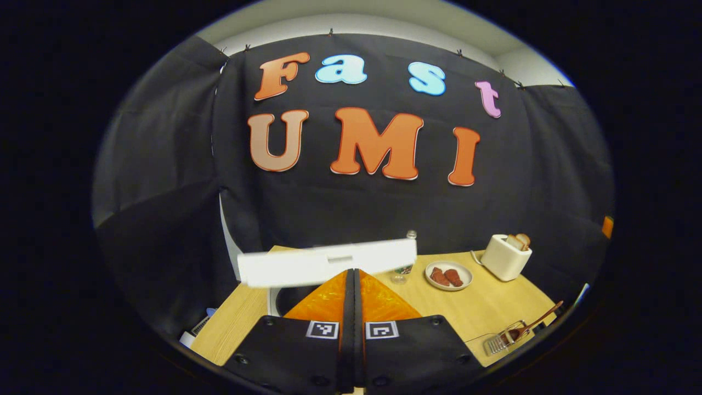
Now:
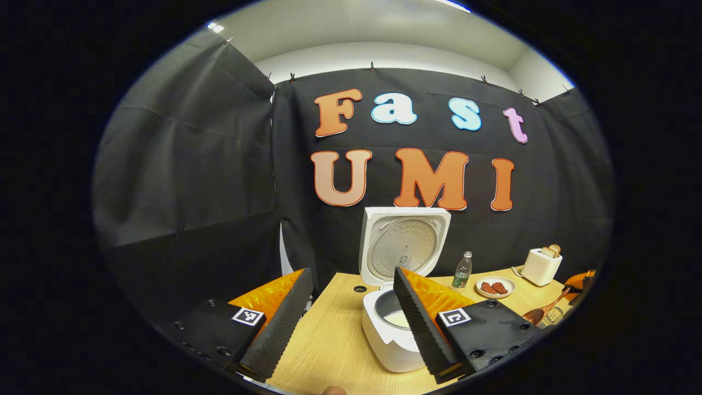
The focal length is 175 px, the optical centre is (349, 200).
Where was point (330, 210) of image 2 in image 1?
[267, 176]
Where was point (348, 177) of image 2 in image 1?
[283, 139]
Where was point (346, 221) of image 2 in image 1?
[283, 189]
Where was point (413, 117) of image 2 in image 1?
[363, 77]
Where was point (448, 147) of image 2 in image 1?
[400, 109]
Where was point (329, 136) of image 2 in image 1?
[268, 99]
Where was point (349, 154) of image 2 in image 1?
[284, 116]
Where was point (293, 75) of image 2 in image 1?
[247, 46]
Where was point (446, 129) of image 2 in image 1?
[401, 91]
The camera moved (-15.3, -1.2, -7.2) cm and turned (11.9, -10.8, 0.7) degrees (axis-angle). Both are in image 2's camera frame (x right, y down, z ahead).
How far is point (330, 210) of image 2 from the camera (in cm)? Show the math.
Same point in image 1: (267, 176)
Lens distortion: too large to triangulate
Depth by eye ≈ 92.5 cm
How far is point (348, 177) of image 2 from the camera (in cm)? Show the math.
Same point in image 1: (283, 139)
Lens distortion: too large to triangulate
Depth by eye ≈ 87.0 cm
